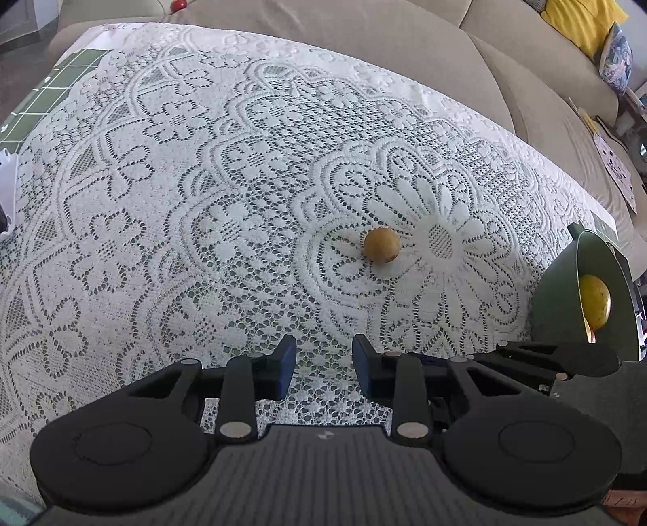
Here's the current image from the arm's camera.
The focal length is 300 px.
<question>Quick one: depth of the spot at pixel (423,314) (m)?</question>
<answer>The depth is 0.228 metres.</answer>
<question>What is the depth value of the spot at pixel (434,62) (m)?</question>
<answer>Roughly 0.447 metres.</answer>
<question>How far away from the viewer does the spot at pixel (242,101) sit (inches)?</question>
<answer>About 10.4 inches.</answer>
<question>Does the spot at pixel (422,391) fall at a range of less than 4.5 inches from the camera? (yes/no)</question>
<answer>yes</answer>
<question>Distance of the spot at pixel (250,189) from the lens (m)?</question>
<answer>Its depth is about 0.227 metres.</answer>
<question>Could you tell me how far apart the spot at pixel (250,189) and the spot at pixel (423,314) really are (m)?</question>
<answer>They're about 0.168 metres apart.</answer>
